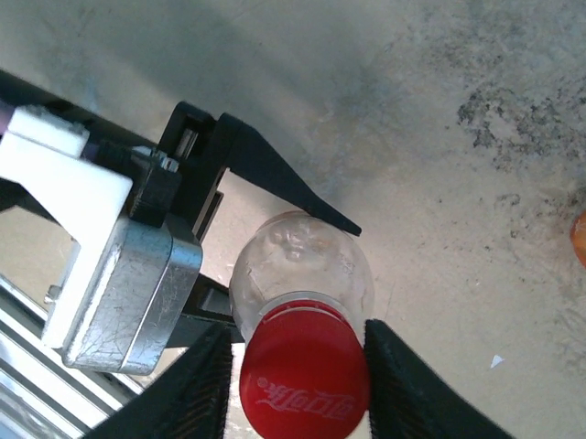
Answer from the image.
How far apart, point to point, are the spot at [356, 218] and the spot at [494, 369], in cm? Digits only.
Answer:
19.4
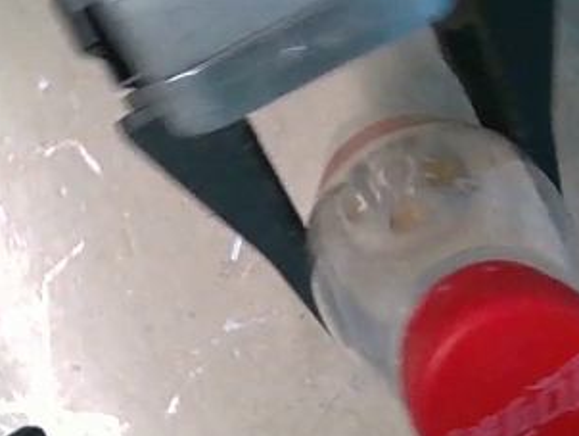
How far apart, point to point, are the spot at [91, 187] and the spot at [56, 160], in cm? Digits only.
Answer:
2.0
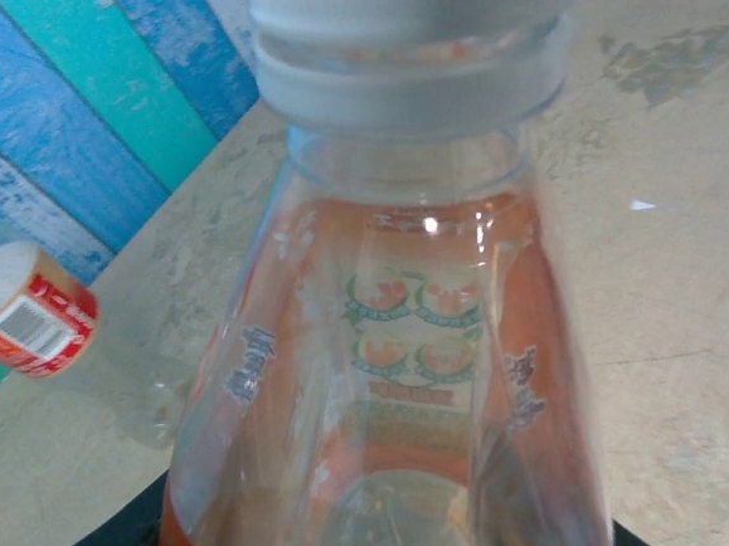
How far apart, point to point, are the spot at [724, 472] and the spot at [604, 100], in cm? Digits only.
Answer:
29.1
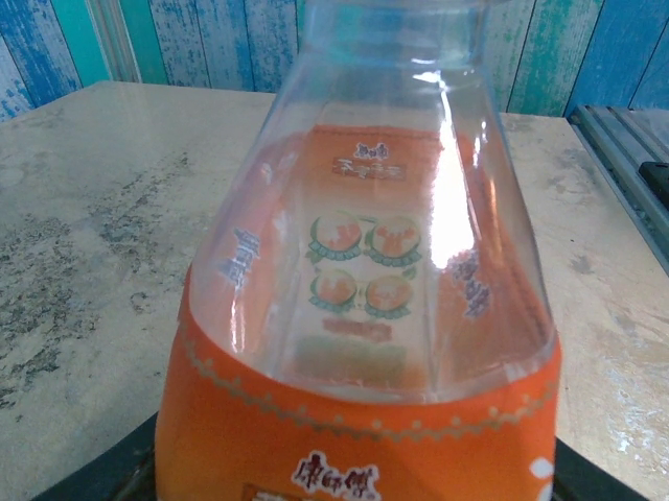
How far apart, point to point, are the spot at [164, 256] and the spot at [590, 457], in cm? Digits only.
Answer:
28.5
